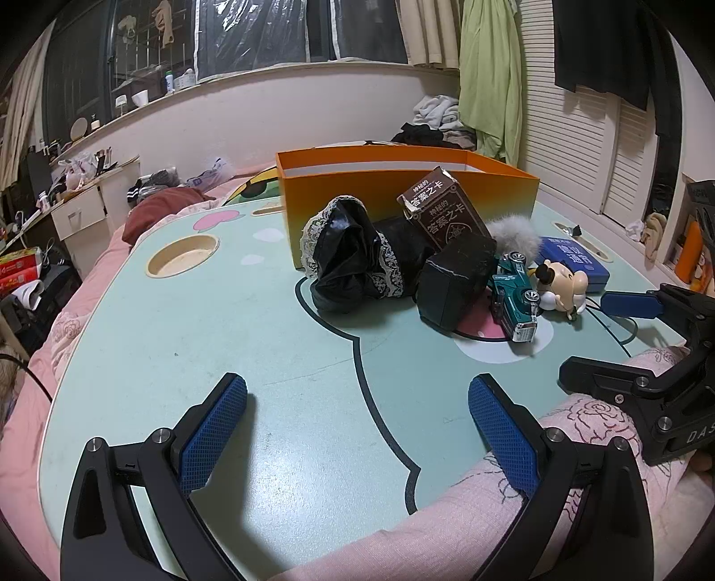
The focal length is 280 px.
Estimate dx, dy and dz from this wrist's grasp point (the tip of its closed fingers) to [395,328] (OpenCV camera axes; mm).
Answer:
(21, -22, 15)

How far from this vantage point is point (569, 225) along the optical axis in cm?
27.9

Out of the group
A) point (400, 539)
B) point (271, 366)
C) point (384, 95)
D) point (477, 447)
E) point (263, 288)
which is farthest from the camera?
point (384, 95)

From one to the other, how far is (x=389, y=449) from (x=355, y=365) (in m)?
0.044

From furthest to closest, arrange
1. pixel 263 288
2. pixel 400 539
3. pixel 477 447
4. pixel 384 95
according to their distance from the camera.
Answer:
pixel 384 95
pixel 263 288
pixel 477 447
pixel 400 539

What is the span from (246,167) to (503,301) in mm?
1379

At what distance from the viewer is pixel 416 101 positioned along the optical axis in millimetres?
1111

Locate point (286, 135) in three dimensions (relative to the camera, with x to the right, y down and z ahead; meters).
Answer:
(-0.335, -0.816, 1.122)

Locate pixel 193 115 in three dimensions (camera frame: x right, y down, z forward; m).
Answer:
(-0.774, -0.897, 0.908)

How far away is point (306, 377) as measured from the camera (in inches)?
4.78

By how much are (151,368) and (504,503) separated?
0.561ft

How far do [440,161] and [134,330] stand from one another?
0.333 m

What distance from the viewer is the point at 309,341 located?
13.9cm

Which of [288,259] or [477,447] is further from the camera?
[288,259]

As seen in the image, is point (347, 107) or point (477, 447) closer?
point (477, 447)

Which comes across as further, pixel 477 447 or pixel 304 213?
pixel 304 213

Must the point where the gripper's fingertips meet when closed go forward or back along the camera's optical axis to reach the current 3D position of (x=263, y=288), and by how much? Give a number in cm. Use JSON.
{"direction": "forward", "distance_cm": 4.3}

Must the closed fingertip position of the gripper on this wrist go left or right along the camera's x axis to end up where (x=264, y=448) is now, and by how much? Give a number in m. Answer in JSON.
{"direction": "left", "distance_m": 0.036}

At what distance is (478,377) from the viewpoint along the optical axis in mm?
101

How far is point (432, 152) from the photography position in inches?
10.55

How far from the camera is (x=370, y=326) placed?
0.482ft

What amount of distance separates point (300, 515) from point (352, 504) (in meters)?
0.019

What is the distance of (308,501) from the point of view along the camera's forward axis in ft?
0.257

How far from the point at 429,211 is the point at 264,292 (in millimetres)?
112

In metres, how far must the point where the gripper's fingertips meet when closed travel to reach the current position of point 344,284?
0.047

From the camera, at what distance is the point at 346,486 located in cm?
8.4

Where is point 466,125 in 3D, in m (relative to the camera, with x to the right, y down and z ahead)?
(0.509, -0.827, 1.006)
